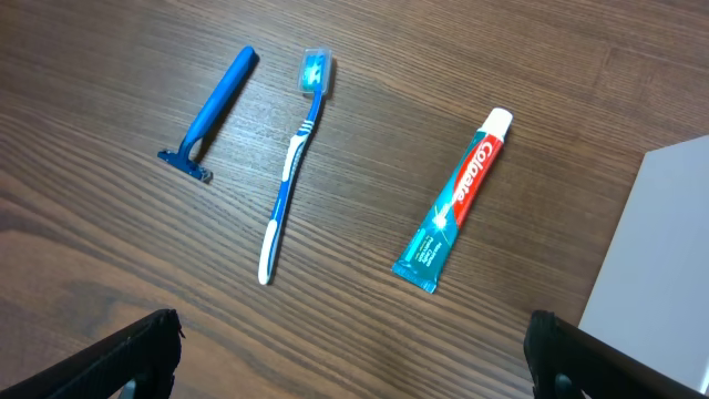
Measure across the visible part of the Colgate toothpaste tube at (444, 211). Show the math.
Actual span ≈ 14.2 cm
Edges: (412, 282), (493, 109)
Apparent span = √((493 - 412)² + (282 - 109)²) = 191 px
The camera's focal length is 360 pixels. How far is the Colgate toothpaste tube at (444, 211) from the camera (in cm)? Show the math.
Distance from the camera = focal length × actual span / apparent span = 360 × 14.2 / 191 = 26.8 cm
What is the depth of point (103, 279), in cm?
28.4
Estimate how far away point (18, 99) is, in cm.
30.1
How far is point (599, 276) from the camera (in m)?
0.26
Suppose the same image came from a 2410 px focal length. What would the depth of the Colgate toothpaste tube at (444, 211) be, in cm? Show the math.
Distance from the camera = focal length × actual span / apparent span = 2410 × 14.2 / 191 = 179.2 cm
